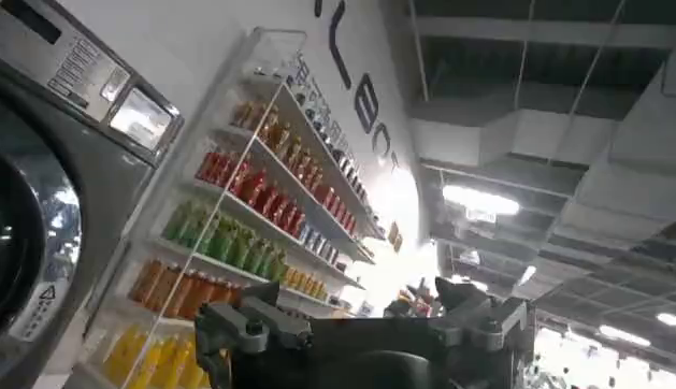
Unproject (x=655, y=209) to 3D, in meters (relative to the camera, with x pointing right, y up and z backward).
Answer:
(4.034, -0.184, -4.413)

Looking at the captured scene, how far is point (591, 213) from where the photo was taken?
5.200m

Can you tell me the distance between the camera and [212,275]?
6.665ft

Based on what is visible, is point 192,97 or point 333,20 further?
point 333,20

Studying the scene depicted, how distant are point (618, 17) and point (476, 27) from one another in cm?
114.9

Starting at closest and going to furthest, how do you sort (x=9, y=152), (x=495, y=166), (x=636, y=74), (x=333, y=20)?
1. (x=9, y=152)
2. (x=333, y=20)
3. (x=636, y=74)
4. (x=495, y=166)

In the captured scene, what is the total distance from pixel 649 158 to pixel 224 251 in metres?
4.352

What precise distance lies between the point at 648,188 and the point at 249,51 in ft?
15.576

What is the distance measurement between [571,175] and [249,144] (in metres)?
5.368

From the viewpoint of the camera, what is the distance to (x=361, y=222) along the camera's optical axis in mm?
3972

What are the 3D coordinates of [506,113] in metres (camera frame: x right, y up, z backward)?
(2.132, 1.023, -4.469)

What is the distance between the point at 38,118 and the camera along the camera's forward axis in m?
0.554

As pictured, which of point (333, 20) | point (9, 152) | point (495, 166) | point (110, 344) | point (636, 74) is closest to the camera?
point (9, 152)

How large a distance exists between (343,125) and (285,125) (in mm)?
1340

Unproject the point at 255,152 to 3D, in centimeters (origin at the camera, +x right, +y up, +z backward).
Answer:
(-44.4, 22.6, -192.3)

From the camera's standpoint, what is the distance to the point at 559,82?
432.9 centimetres

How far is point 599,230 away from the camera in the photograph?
218.93 inches

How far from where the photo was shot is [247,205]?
1928 millimetres

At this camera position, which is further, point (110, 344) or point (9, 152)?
point (110, 344)

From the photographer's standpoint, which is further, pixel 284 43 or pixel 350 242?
pixel 350 242

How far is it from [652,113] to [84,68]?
4.221 meters

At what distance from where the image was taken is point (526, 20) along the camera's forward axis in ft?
10.656

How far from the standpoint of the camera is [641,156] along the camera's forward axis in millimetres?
3714
